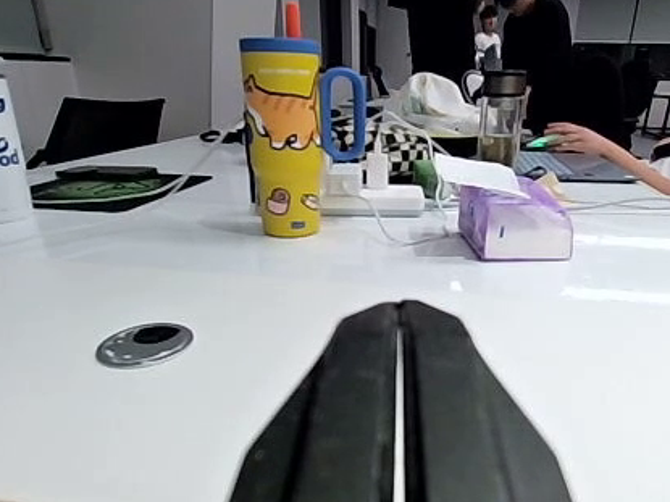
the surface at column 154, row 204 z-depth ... 0.76 m
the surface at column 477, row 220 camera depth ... 0.51 m
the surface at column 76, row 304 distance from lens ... 0.41 m
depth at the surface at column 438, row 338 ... 0.08 m
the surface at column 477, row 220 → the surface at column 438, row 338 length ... 0.45 m
